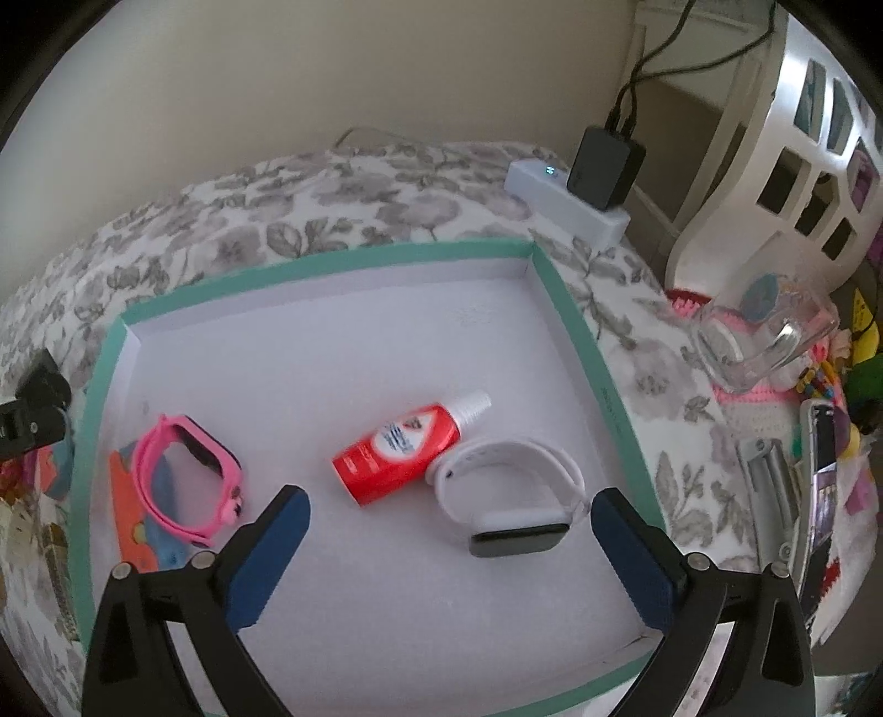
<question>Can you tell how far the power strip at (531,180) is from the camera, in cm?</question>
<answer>Around 24.6 cm.</answer>
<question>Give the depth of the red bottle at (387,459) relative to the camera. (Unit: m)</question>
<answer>Around 0.125 m.</answer>
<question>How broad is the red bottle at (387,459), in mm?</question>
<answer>Around 22 mm.</answer>
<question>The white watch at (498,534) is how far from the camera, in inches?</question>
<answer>Around 4.1 in.</answer>
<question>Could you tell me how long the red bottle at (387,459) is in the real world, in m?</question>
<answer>Around 0.068 m.</answer>
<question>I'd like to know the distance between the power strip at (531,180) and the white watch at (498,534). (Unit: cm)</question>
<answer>Around 27.4 cm.</answer>
